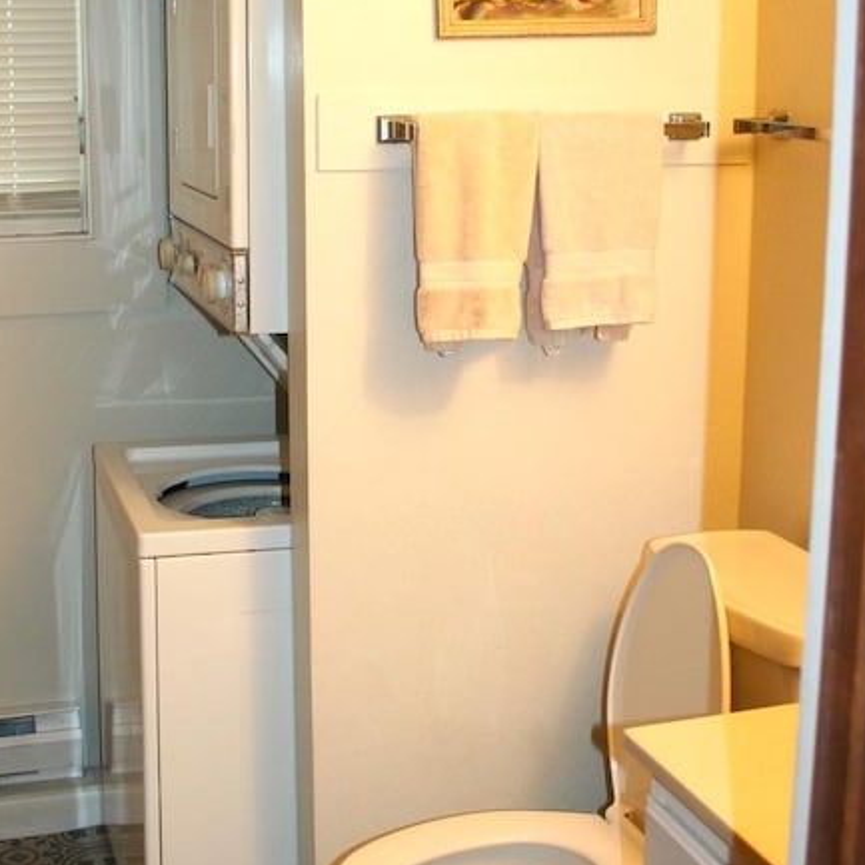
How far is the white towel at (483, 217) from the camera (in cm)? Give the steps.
Endpoints: (472, 113), (472, 344)
Real size ≈ 35.8 cm
Apparent size = 344 - 113 = 231 px
Focal length ≈ 1620 px
Distance = focal length × real size / apparent size = 1620 × 35.8 / 231 = 251.1 cm
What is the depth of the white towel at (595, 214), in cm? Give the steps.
Endpoints: (610, 113), (598, 339)
Real size ≈ 35.9 cm
Apparent size = √((610 - 598)² + (339 - 113)²) = 226 px
Distance = focal length × real size / apparent size = 1620 × 35.9 / 226 = 257.3 cm
